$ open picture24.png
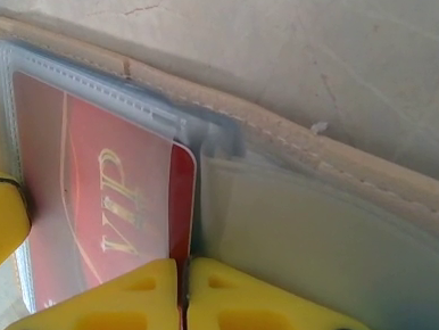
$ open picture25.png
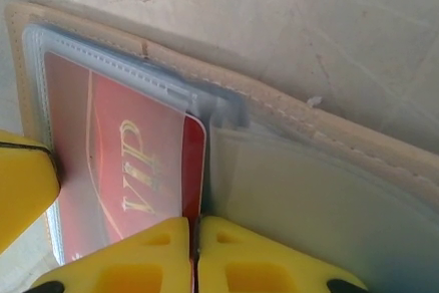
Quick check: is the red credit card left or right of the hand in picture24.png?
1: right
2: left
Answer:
2: left
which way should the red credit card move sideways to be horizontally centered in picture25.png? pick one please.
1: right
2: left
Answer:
1: right
